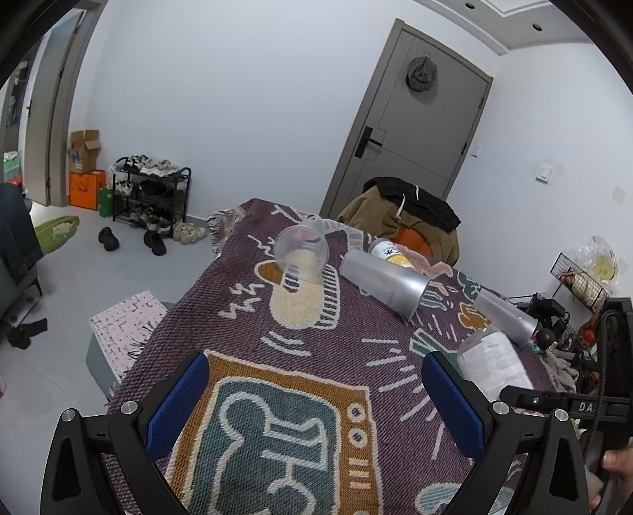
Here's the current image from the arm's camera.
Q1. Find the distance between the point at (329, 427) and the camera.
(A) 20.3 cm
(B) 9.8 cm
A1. A

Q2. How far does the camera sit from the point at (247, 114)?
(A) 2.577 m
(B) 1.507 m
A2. B

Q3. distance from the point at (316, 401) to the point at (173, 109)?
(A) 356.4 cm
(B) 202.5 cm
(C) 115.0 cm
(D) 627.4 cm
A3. B

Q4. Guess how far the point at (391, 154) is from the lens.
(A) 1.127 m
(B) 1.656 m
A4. B

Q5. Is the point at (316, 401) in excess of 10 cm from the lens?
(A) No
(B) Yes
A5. B

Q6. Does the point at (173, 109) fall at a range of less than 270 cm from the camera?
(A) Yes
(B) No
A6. A

